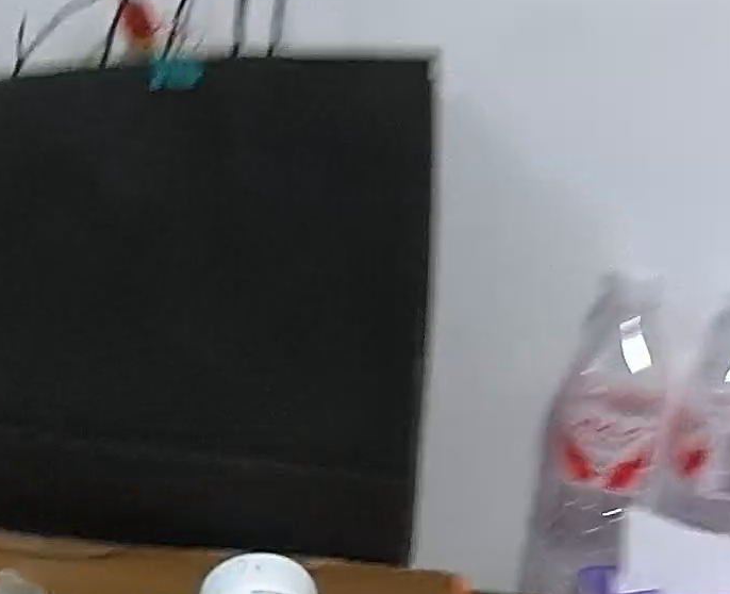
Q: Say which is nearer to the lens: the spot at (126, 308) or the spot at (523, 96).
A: The spot at (126, 308)
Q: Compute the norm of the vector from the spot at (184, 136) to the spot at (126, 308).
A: 3.7 in
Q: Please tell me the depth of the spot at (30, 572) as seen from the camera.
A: 15.7 in
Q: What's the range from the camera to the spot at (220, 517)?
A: 15.9 in
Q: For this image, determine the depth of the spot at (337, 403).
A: 15.1 in
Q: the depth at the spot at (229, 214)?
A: 14.8 in
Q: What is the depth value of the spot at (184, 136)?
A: 14.8 in
